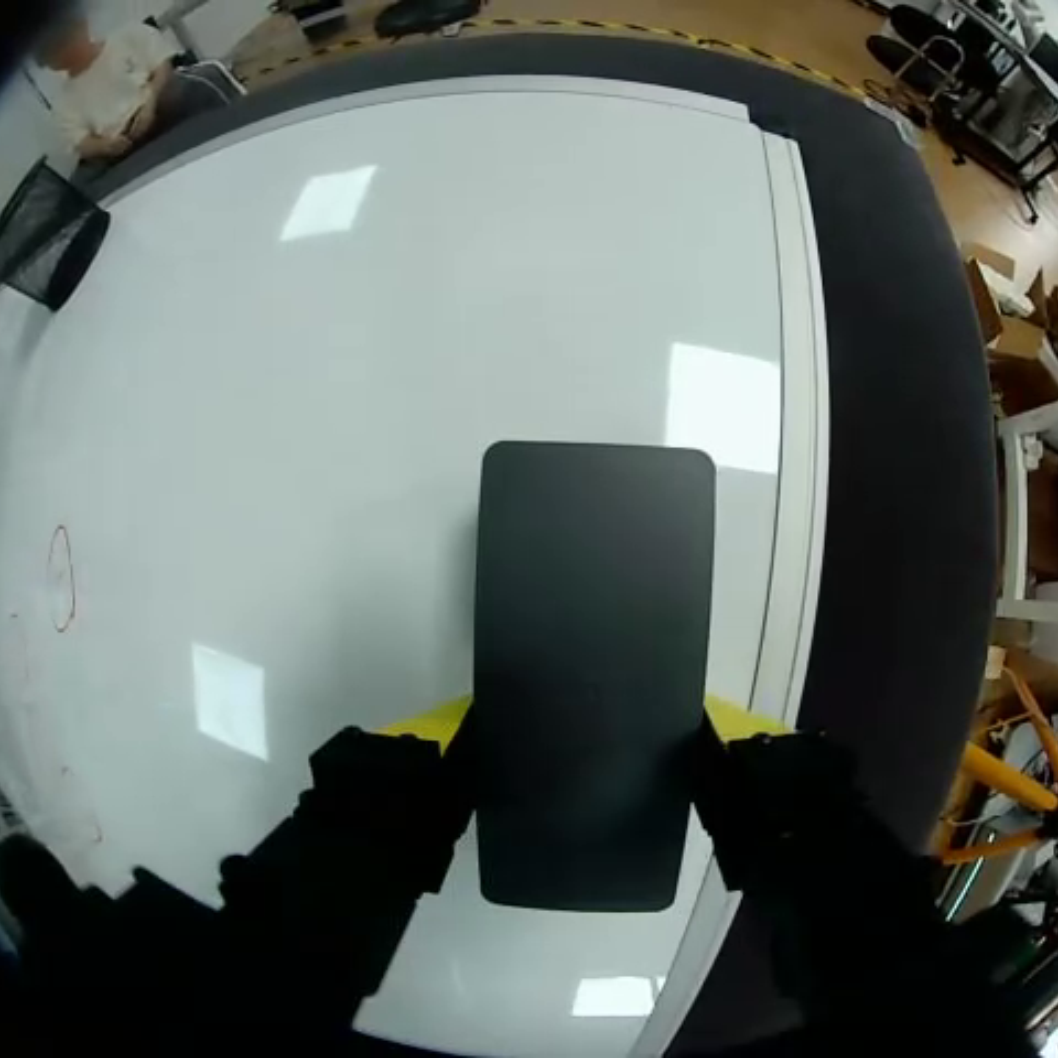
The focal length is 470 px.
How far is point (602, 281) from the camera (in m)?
0.14
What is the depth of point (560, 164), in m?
0.14
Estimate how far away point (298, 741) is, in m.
0.13
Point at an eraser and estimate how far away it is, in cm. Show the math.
Pixel: (591, 620)
Opposite edges: (474, 667), (703, 687)
Apparent size = sqrt((703 - 474)^2 + (687 - 667)^2) = 230 px
Actual size ≈ 4.6 cm
Distance from the camera = focal length * actual size / apparent size = 470 * 4.6 / 230 = 9.4 cm
